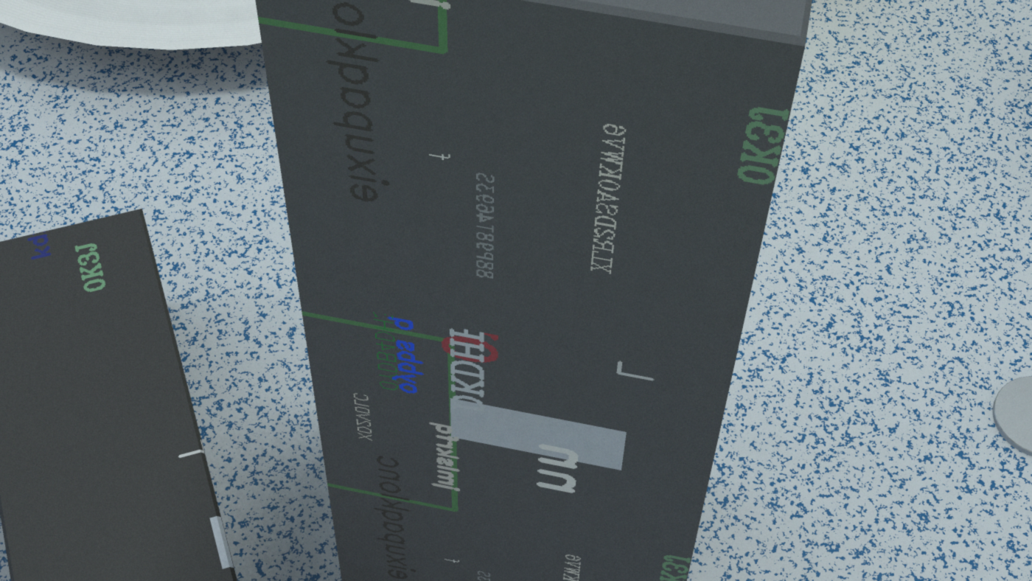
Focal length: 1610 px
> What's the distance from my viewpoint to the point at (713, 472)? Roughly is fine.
405 mm
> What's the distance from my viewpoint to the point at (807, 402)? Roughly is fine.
418 mm
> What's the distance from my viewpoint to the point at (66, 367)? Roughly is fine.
373 mm
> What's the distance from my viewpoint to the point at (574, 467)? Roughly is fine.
287 mm
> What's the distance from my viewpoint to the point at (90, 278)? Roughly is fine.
389 mm
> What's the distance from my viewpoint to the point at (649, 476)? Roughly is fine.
284 mm
